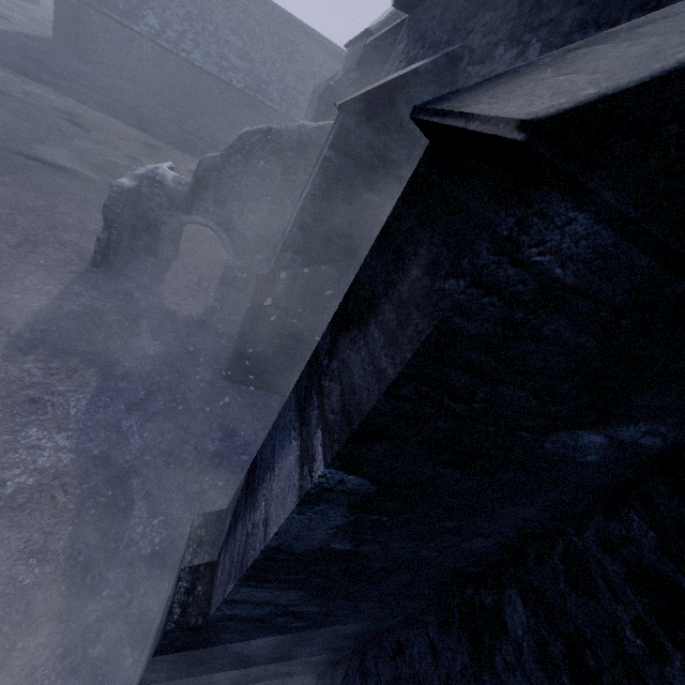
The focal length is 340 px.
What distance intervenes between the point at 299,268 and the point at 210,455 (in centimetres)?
312

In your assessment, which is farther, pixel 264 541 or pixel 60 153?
pixel 60 153

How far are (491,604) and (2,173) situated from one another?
1229 centimetres

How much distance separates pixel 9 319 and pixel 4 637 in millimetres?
4387

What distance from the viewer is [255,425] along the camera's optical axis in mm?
5945

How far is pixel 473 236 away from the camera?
0.72m

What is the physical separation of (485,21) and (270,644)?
227 inches

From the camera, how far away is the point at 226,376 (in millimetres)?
6348

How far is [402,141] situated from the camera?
4.31m

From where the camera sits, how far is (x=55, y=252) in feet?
22.9

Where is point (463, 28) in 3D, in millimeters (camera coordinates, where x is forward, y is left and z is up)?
(4078, -1446, 3740)

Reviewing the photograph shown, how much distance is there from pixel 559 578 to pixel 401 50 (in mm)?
8417

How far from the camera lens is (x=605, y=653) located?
1153 mm

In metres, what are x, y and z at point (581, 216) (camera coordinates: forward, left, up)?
(0.62, -0.43, 0.23)

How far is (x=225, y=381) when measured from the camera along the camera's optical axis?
21.0ft

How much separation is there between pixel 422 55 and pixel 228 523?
6.68m

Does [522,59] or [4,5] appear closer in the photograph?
[522,59]

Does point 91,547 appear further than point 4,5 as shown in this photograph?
No

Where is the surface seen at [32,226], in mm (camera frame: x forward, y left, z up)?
(7285, 6591, 2470)

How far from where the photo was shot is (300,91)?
27.2 m

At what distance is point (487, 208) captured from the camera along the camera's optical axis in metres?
0.70

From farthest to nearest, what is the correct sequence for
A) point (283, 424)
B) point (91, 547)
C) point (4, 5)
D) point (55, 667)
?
point (4, 5) → point (91, 547) → point (55, 667) → point (283, 424)

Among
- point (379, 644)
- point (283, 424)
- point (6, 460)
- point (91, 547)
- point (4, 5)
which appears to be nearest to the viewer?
point (283, 424)
